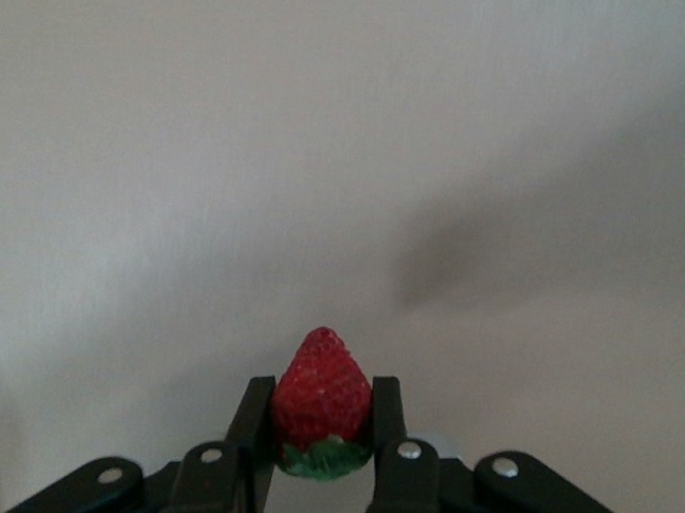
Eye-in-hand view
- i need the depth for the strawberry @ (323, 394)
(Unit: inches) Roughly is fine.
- approximately 6 inches
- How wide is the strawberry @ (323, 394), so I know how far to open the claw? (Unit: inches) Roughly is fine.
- approximately 1 inch
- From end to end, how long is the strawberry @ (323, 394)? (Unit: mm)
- approximately 41 millimetres
